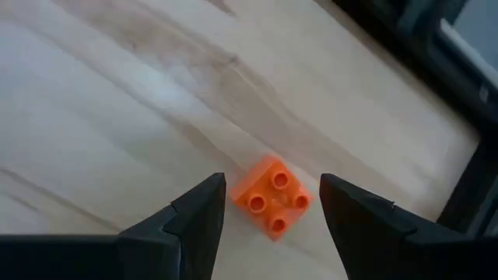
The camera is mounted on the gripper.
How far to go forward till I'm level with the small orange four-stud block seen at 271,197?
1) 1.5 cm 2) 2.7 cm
1)
